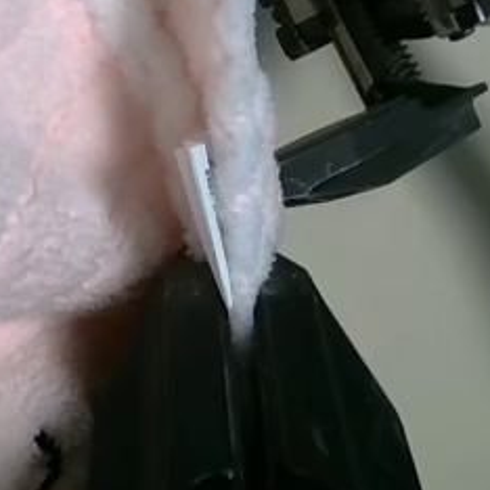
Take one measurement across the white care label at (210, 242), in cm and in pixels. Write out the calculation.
Real size ≈ 1.9 cm
Opposite edges: (189, 143), (224, 302)
Apparent size = √((224 − 189)² + (302 − 143)²) = 163 px
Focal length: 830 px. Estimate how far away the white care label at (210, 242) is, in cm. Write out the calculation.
Depth = focal length × real size / apparent size = 830 × 1.9 / 163 = 9.7 cm
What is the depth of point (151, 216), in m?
0.11
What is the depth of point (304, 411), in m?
0.08
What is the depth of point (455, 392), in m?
0.27
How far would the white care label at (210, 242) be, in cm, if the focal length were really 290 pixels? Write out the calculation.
Depth = focal length × real size / apparent size = 290 × 1.9 / 163 = 3.4 cm
